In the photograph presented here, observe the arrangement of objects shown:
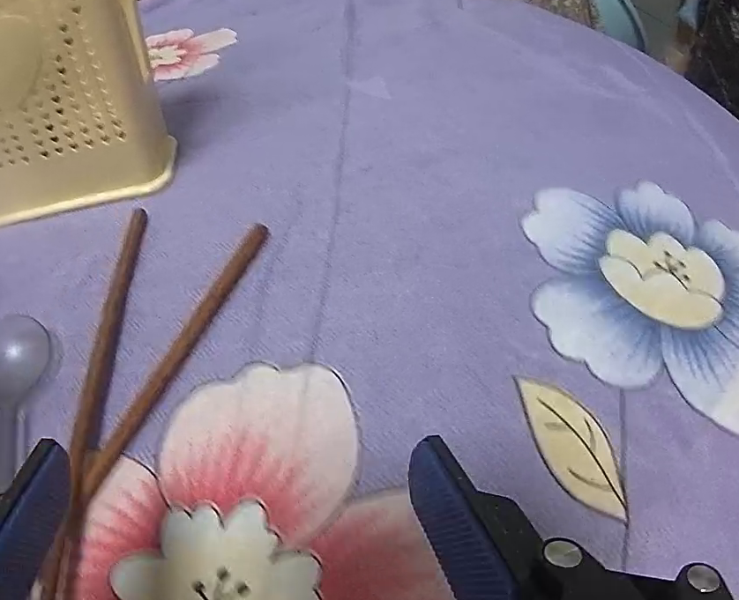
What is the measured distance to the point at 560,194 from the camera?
0.261 m

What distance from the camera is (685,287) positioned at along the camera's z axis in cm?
21.5

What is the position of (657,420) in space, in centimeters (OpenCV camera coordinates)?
(10.5, 4.1, 17.1)

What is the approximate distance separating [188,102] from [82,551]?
1.019 ft

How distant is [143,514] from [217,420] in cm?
4.1

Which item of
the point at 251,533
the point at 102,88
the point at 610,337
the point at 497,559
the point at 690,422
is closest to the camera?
the point at 497,559

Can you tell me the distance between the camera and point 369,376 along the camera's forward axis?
0.618ft

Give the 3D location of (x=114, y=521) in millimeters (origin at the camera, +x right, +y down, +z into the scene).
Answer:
(-78, 71, 147)

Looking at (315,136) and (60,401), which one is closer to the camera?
(60,401)

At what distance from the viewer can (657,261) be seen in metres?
0.226

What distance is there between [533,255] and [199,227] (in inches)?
6.13

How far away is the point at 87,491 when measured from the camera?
0.152 metres

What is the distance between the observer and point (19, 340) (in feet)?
0.656

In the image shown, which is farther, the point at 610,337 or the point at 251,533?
the point at 610,337

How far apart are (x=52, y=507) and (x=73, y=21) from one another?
212 mm

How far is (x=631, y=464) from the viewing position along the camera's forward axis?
6.32 inches

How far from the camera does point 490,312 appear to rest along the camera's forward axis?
8.22 inches

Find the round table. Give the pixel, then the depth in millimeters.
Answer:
(415, 130), 305 millimeters
